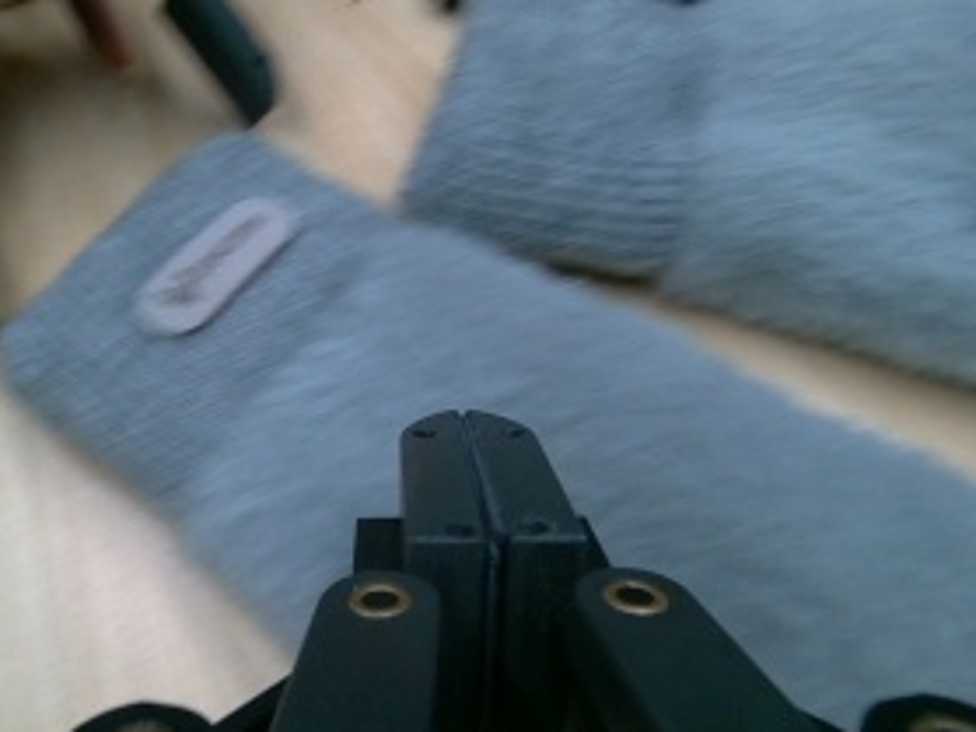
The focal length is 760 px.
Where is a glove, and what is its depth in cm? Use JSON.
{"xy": [890, 586], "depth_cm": 11.0}
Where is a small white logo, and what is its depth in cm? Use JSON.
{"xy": [215, 264], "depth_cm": 17.3}
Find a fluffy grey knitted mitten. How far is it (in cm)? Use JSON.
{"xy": [837, 162], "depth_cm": 15.9}
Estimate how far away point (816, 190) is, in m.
0.16
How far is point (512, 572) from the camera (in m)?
0.07
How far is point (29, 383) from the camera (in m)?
0.17
